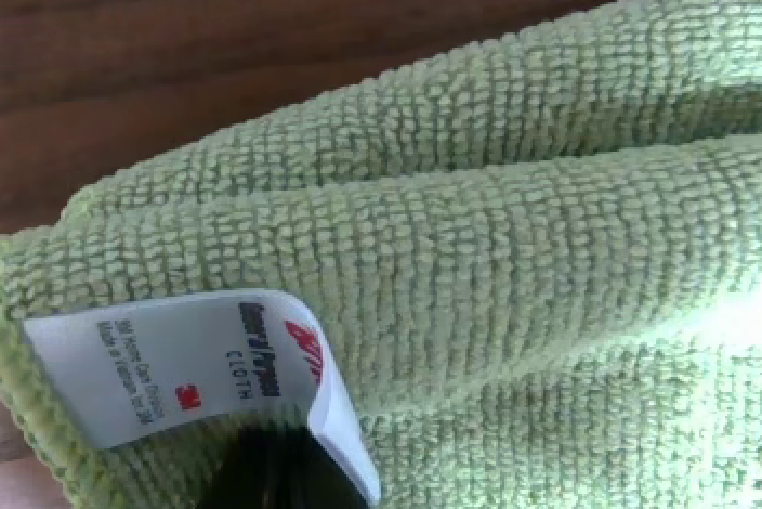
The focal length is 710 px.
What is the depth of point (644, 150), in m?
0.078
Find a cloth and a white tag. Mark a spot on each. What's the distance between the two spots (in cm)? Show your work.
Cloth: pixel (609, 226), depth ≈ 7.4 cm
White tag: pixel (167, 362), depth ≈ 7.8 cm
Offset across the image ≈ 5.0 cm
Depth offset = 7.8 − 7.4 = 0.4 cm
Total distance = √(offset across the image² + depth offset²) = √(5.0² + 0.4²) = 5.0 cm
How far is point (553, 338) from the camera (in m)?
0.079
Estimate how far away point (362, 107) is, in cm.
8.0
